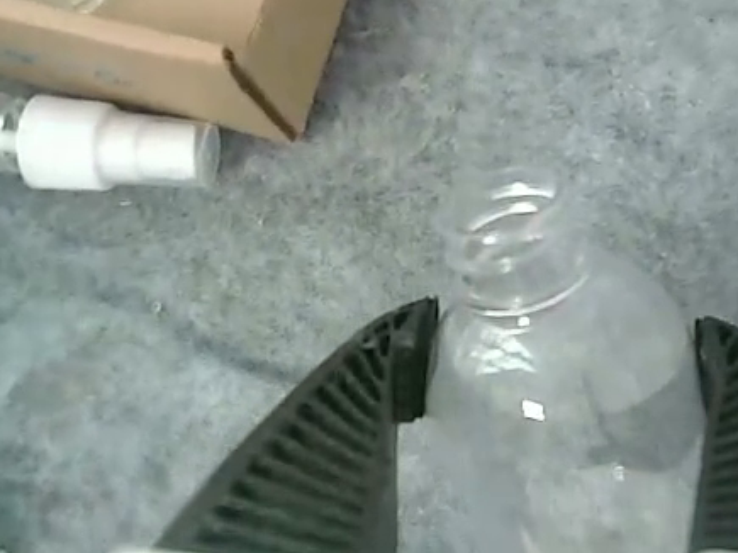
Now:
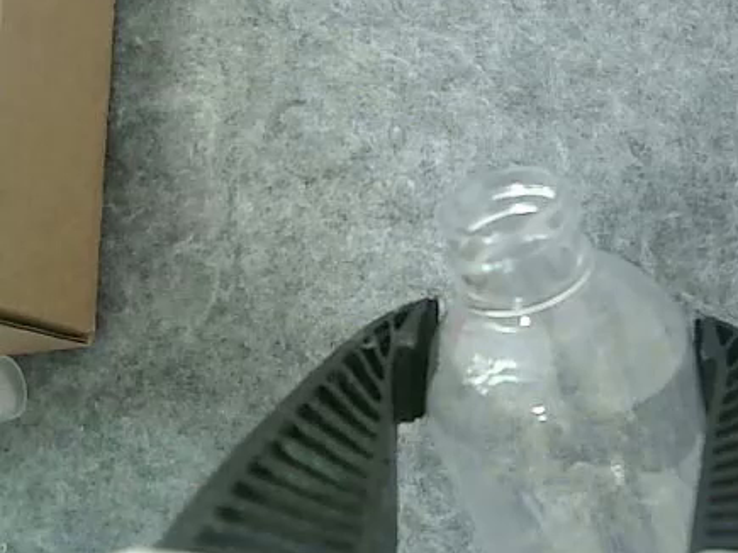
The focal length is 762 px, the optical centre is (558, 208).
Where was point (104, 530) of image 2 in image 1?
[256, 326]
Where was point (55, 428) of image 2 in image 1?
[234, 211]
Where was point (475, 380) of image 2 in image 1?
moved
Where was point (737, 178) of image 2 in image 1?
out of view
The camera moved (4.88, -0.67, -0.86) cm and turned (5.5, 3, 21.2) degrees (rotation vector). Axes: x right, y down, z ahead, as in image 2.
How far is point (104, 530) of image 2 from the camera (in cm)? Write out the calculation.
Same point in image 1: (256, 326)
Lens distortion: small
With the camera's turn undone = (256, 326) rotated by (-5.5, -3, -21.2) degrees = (281, 519)
Disparity in x = 281 - 104 = 177 px
Pixels from centre = 281 - 558 = -277 px
Depth = (focal length * move right - pixels from centre * move ahead) / disparity = (762 * 4.88 - (-277) * (-0.86)) / 177 = (3718.56 - 238.22) / 177 = 3480.34 / 177 = 19.7 cm
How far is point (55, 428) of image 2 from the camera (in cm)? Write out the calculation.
Same point in image 1: (234, 211)
Lens distortion: small
With the camera's turn undone = (234, 211) rotated by (-5.5, -3, -21.2) degrees = (220, 413)
Disparity in x = 220 - 55 = 165 px
Pixels from centre = 220 - 558 = -338 px
Depth = (focal length * move right - pixels from centre * move ahead) / disparity = (762 * 4.88 - (-338) * (-0.86)) / 165 = (3718.56 - 290.68) / 165 = 3427.88 / 165 = 20.8 cm
